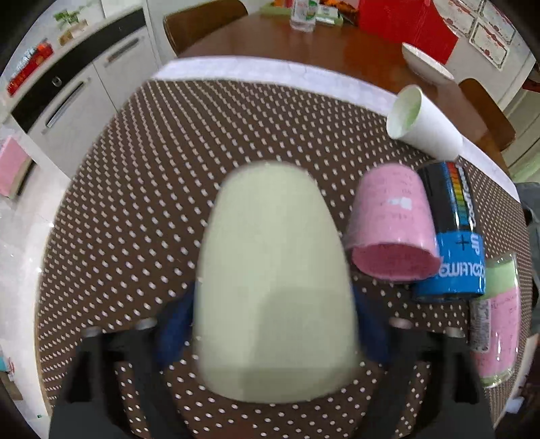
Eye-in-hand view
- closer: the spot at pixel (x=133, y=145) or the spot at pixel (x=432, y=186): spot at pixel (x=432, y=186)
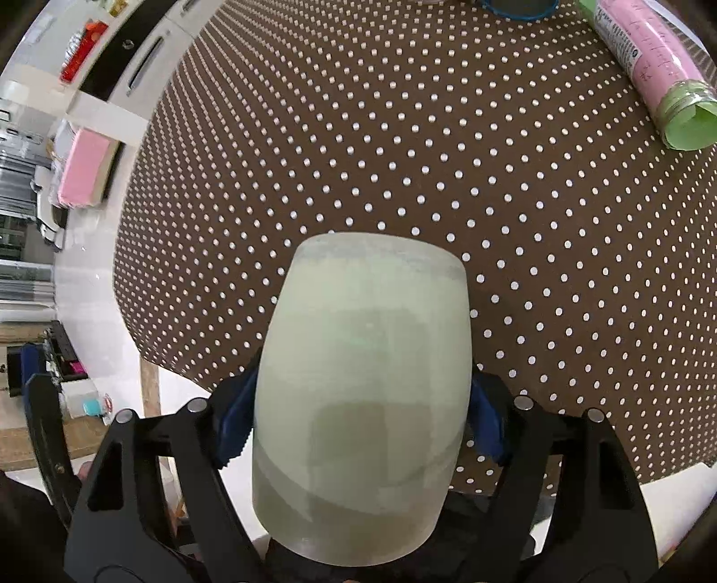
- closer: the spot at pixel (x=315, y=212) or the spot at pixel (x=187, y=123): spot at pixel (x=315, y=212)
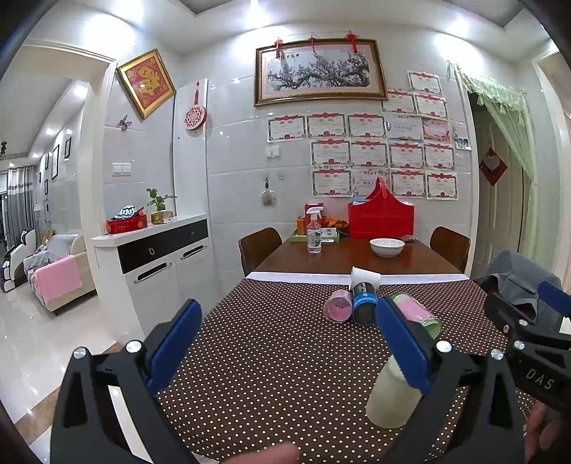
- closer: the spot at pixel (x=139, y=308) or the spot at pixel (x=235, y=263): spot at pixel (x=139, y=308)
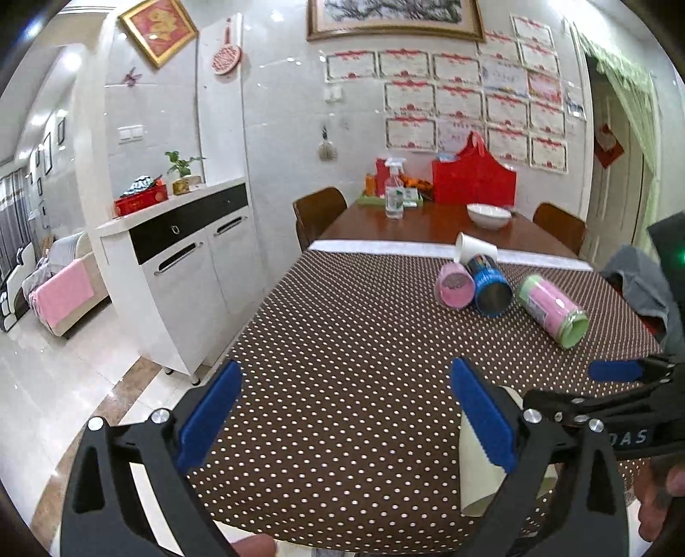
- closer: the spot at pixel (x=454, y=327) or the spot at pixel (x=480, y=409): spot at pixel (x=480, y=409)
